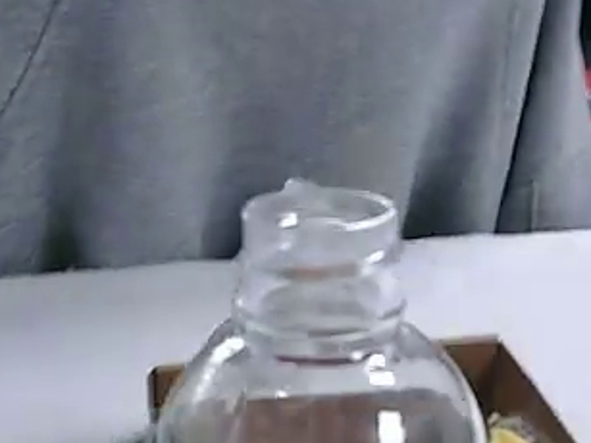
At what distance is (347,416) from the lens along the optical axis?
10.2cm

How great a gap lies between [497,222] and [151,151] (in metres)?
0.262

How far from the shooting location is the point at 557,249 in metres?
0.573

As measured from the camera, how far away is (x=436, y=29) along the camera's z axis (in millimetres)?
540

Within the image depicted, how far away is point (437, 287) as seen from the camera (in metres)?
0.532

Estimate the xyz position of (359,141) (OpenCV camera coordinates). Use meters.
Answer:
(0.040, -0.050, 0.559)

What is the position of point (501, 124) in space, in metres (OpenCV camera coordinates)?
(0.136, -0.064, 0.587)

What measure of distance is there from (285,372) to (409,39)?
45.6 cm

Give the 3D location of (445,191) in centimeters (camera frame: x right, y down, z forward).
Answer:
(10.5, -2.0, 61.1)

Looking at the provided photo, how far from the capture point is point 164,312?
49.5 cm

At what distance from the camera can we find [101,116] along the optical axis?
50.2cm

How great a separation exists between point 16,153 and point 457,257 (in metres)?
0.279

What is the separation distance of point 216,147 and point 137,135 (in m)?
0.048

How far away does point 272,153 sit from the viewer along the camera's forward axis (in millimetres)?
544

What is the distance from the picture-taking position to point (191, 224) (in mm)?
544

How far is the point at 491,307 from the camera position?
51.5cm

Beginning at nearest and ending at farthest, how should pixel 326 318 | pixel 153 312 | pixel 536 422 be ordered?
pixel 326 318
pixel 536 422
pixel 153 312

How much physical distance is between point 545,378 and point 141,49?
28.1 cm

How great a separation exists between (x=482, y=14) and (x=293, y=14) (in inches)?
4.84

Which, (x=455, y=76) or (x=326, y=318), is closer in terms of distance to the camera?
(x=326, y=318)

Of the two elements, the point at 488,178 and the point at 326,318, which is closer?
the point at 326,318

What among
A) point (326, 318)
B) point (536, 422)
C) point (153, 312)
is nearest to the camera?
point (326, 318)

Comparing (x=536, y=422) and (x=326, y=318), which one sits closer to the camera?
(x=326, y=318)
